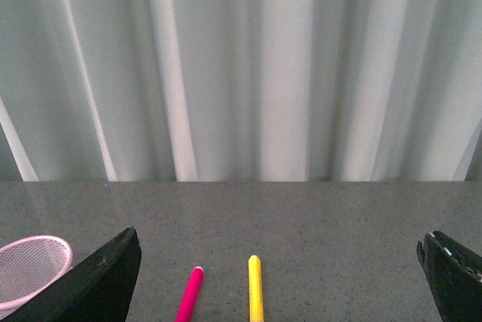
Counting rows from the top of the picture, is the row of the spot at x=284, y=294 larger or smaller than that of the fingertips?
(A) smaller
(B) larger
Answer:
(B)
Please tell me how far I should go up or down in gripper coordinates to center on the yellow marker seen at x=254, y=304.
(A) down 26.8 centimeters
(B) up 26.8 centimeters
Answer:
(A)
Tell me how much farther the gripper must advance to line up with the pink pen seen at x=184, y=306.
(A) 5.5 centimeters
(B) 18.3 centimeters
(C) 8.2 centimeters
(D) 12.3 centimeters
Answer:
(B)
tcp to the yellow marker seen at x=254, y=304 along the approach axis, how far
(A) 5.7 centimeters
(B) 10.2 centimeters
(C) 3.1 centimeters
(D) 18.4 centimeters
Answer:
(D)
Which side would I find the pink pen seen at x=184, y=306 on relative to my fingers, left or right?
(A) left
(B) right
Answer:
(A)
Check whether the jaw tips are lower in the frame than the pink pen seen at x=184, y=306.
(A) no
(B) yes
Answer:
(A)
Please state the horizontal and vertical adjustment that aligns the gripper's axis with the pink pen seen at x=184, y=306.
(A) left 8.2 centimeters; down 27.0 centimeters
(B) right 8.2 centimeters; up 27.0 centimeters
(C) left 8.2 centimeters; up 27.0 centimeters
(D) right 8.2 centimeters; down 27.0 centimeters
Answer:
(A)
